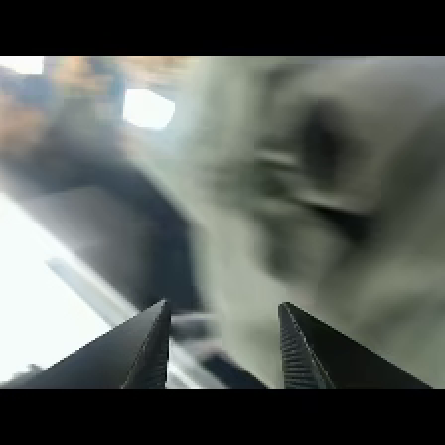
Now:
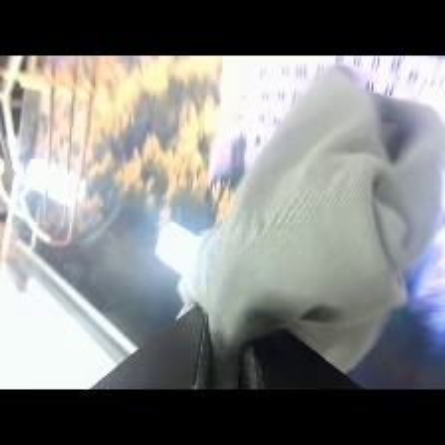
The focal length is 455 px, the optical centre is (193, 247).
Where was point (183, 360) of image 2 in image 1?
on the gripper
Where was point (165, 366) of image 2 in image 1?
on the gripper
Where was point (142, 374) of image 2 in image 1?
on the gripper
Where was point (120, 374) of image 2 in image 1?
on the gripper
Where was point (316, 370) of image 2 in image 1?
on the gripper
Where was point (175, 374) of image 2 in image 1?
on the gripper
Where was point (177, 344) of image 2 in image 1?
on the gripper
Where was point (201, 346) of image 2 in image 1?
on the gripper
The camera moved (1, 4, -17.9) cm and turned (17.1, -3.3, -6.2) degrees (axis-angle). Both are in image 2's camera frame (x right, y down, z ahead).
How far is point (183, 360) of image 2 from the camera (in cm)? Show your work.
Match in image 1: it moves with the camera, so can't triangulate
Estimated depth ≈ 11.6 cm
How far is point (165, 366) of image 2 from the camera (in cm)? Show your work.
Match in image 1: it moves with the camera, so can't triangulate
Estimated depth ≈ 11.1 cm
